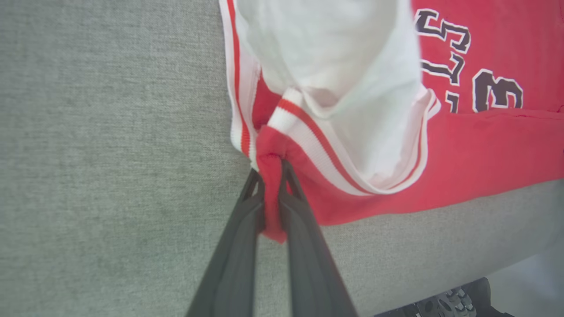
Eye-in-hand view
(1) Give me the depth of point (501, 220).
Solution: About 211 mm.
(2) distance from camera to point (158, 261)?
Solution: About 115 mm.
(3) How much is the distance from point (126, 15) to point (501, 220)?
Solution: About 355 mm.
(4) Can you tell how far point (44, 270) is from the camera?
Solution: About 99 mm.
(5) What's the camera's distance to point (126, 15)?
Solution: About 109 mm.
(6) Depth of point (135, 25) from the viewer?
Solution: About 110 mm.
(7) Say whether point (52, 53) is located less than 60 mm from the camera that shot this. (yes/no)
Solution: No.
